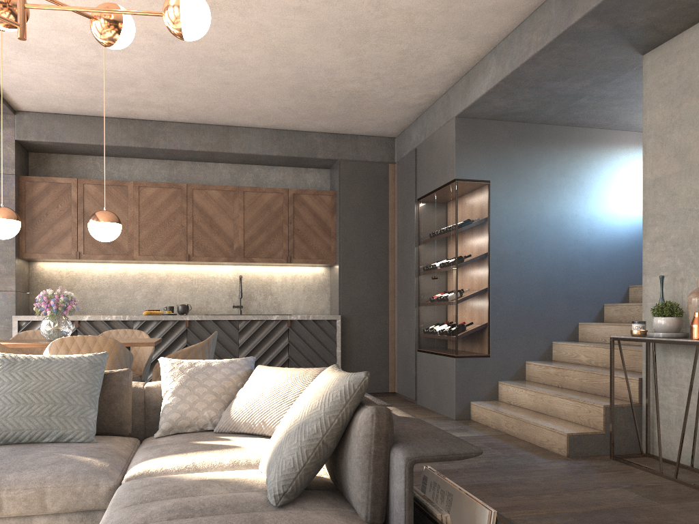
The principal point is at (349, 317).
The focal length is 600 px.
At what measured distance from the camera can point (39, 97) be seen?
5.80 m

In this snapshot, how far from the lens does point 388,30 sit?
4.44m

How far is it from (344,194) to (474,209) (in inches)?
76.0

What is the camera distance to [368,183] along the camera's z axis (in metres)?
7.03

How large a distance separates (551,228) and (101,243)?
465 cm

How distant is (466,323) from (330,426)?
3.80m

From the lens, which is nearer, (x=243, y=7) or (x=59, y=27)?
(x=243, y=7)

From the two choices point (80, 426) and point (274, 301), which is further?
point (274, 301)

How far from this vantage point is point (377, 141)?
7.08 meters

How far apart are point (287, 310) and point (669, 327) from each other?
4575mm

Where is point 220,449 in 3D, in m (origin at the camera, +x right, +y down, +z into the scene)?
(-0.56, 0.57, 2.62)

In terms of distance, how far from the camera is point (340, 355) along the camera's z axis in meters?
6.96

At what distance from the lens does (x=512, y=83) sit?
468 centimetres

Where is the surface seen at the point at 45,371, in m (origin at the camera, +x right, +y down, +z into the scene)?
(-1.44, 0.26, 2.86)

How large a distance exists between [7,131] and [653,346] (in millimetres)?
6245

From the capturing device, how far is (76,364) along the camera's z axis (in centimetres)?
293

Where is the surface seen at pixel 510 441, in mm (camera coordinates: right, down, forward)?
(1221, 941, 4579)

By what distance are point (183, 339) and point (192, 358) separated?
7.10 ft

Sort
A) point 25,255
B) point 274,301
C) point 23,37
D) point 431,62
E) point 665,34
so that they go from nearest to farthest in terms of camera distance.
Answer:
point 23,37 < point 665,34 < point 431,62 < point 25,255 < point 274,301

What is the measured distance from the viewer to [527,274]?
5644 millimetres

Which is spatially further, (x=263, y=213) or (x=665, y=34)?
(x=263, y=213)

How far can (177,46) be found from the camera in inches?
185

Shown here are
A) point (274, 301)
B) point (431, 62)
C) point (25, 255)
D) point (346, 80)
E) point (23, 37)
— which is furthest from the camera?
point (274, 301)
